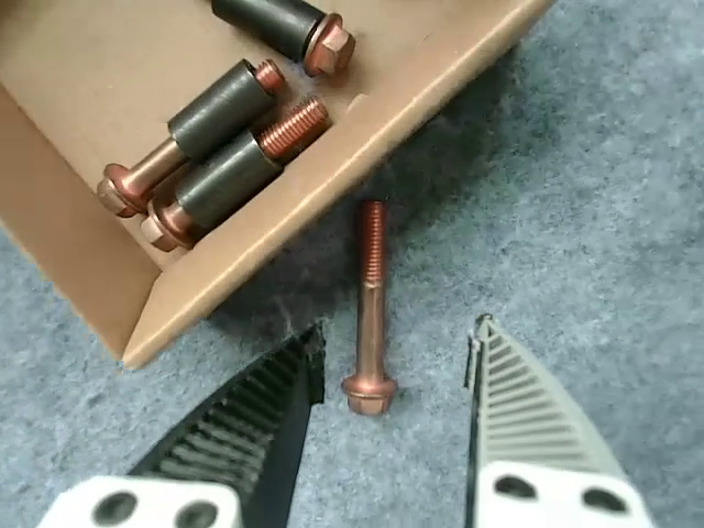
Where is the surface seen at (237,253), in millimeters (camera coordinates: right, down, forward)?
(-31, -3, 133)

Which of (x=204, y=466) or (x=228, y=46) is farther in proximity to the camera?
(x=228, y=46)

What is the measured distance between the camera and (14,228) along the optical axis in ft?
0.461

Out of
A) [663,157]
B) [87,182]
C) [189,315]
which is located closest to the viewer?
[189,315]

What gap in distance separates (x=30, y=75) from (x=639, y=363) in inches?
9.53

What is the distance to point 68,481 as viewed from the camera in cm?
21.2

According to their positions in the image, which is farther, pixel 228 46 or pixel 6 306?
pixel 6 306

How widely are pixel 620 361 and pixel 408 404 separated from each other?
76 mm

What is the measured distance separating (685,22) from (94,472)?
10.75 inches

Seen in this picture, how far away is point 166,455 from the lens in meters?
0.085

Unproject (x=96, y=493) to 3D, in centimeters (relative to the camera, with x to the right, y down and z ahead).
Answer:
(-3.8, 3.4, 7.4)

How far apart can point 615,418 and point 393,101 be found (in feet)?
0.446

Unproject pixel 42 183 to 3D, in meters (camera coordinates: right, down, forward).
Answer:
(-0.102, -0.027, 0.165)

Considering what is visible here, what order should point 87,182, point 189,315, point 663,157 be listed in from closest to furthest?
point 189,315 → point 663,157 → point 87,182

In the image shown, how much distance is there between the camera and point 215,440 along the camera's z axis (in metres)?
0.090

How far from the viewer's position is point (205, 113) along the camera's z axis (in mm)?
160

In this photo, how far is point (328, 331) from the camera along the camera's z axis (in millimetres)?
186

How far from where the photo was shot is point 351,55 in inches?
6.36

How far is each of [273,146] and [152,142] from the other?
0.166 ft

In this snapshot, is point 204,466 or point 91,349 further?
point 91,349

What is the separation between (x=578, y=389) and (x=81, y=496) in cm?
15.9

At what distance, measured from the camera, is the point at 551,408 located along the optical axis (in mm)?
95

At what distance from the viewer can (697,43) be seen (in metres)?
0.154
